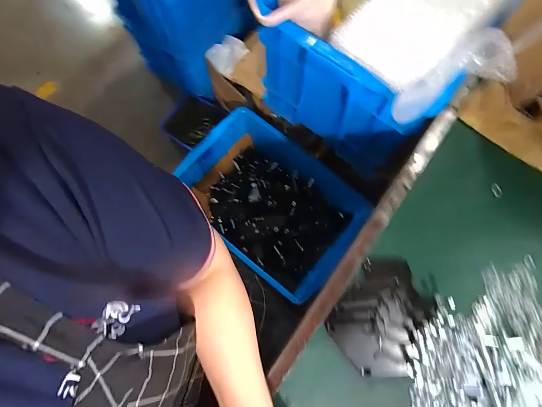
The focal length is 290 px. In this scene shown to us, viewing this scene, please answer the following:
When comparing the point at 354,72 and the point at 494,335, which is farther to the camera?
the point at 354,72

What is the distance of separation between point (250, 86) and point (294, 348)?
2.270 feet

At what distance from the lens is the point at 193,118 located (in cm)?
116.1

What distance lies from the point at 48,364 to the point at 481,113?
618 millimetres

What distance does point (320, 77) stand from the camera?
552 millimetres

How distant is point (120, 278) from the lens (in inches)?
8.24

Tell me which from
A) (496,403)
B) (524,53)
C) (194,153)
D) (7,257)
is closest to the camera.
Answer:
(7,257)

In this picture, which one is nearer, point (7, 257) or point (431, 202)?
point (7, 257)

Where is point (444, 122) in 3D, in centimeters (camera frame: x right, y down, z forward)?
(28.2, -13.2, 47.8)

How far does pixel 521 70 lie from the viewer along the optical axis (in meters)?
0.44

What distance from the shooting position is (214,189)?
1047 millimetres

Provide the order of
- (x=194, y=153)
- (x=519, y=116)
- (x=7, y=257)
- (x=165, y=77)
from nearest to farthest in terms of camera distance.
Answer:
(x=7, y=257), (x=519, y=116), (x=194, y=153), (x=165, y=77)

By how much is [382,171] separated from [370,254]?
0.32 m

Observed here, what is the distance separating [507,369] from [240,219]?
2.360ft

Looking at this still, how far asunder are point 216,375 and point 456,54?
545 millimetres

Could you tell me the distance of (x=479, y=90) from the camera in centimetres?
47.4

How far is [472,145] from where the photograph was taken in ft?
1.53

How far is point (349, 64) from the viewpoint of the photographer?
46.9 cm

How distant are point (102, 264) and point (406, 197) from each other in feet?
1.38

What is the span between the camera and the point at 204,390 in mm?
531

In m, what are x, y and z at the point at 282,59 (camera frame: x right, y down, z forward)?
(0.024, -0.289, 0.589)

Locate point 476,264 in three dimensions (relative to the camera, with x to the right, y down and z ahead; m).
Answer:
(0.301, 0.089, 0.430)

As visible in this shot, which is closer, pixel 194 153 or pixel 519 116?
pixel 519 116
